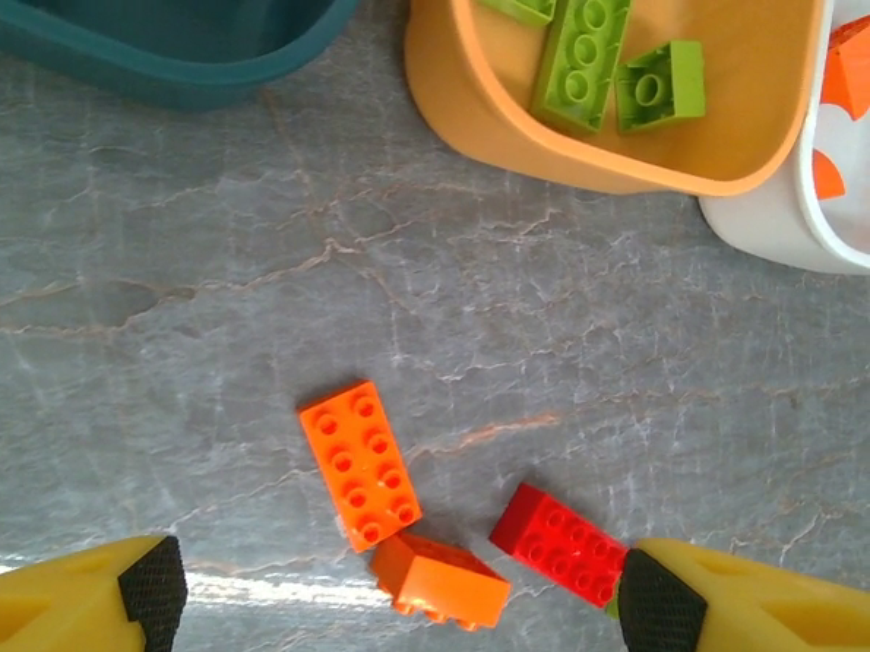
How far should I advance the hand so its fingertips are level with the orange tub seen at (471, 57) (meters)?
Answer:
0.123m.
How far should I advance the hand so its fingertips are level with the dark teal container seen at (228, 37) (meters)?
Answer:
0.160m.
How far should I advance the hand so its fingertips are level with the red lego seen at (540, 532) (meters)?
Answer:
0.125m.
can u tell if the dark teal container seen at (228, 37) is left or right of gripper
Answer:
Left.
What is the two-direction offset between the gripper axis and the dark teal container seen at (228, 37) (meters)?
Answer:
Left: 0.062m, up: 0.084m.
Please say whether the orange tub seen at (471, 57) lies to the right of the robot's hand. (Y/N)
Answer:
Y.
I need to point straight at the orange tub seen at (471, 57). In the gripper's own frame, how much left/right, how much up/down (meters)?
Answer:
Right: 0.020m, up: 0.077m.
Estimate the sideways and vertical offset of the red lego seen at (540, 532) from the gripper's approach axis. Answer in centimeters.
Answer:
Right: 6.1cm, down: 11.0cm.
